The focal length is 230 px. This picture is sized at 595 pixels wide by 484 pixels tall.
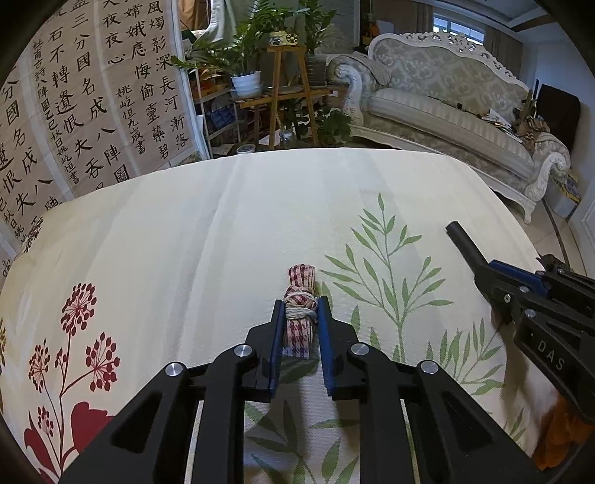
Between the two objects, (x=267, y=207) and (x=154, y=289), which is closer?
(x=154, y=289)

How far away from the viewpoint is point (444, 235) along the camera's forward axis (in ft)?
0.535

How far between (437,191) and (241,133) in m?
1.489

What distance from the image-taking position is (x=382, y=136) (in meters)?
1.384

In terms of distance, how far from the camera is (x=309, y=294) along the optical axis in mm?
121

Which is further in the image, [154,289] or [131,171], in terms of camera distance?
[131,171]

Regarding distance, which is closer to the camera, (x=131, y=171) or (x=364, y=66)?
(x=131, y=171)

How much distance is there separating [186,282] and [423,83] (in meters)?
2.175

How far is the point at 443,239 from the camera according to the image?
0.161 m

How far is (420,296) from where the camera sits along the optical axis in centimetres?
13.2

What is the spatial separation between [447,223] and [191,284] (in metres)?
0.212

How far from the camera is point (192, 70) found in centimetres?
67.1

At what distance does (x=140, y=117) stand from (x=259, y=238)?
2.928 ft

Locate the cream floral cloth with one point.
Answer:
(186, 242)

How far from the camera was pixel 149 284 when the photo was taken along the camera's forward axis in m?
0.140

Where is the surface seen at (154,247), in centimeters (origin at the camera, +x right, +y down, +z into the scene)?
(-12.1, -0.2, 16.3)

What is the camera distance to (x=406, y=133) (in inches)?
50.28

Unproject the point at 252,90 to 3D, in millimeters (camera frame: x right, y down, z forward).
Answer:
(-239, -800, 920)

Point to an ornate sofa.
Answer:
(446, 101)
